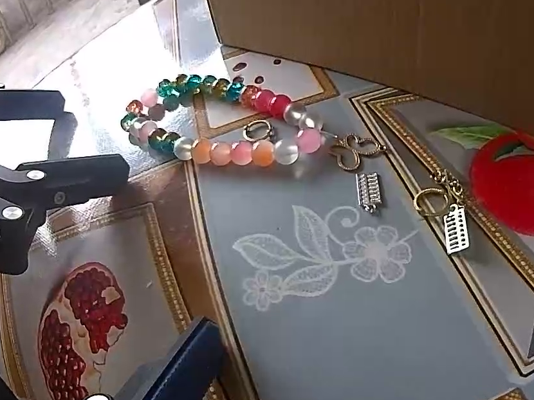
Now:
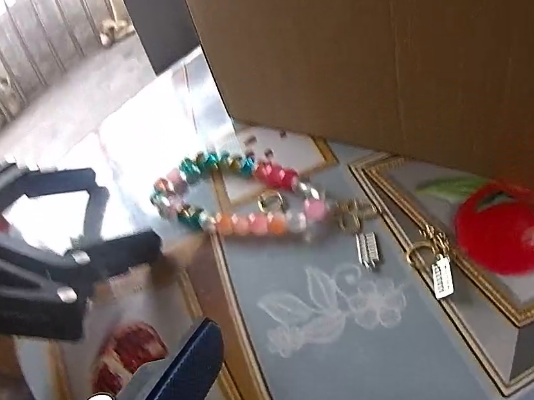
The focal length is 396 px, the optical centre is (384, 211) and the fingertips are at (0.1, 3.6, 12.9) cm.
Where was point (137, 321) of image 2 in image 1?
[93, 261]
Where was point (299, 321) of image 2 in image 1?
[282, 269]
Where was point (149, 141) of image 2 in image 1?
[126, 68]
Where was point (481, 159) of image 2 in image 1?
[500, 108]
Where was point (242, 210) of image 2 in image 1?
[224, 138]
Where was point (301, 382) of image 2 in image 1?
[281, 344]
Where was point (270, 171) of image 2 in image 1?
[260, 96]
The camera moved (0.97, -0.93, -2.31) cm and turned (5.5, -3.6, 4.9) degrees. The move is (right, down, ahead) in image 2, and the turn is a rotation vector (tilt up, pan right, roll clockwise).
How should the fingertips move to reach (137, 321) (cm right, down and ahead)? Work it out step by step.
Match in image 1: (93, 261)
Lens distortion: too large to triangulate
Depth ≈ 14.5 cm
Right of the camera ≈ -10.9 cm
Down from the camera ≈ 4.9 cm
Offset = (right, down, depth) - fingertips = (-10.9, 4.9, 14.5) - (0.1, 3.6, 12.9) = (-11.0, 1.3, 1.6) cm
Between the fingers? no
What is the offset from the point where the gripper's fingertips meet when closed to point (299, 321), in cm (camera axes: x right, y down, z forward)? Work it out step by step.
Match in image 1: (282, 269)
Lens distortion: too large to triangulate
Depth ≈ 14.1 cm
Right of the camera ≈ -3.2 cm
Down from the camera ≈ 4.1 cm
Offset = (right, down, depth) - fingertips = (-3.2, 4.1, 14.1) - (0.1, 3.6, 12.9) = (-3.3, 0.5, 1.2) cm
Between the fingers? maybe
